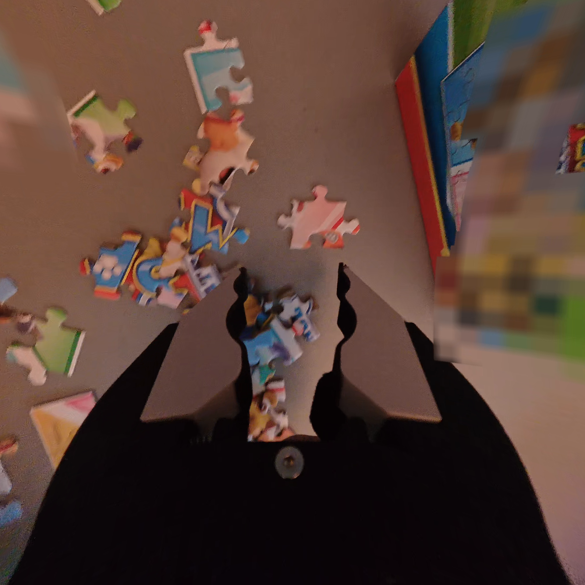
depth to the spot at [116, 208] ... 6 inches
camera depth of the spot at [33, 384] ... 6 inches
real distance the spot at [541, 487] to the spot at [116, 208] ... 16 inches
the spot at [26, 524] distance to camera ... 7 inches
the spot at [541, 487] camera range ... 8 inches
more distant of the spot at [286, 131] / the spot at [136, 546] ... the spot at [286, 131]
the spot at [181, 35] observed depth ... 6 inches
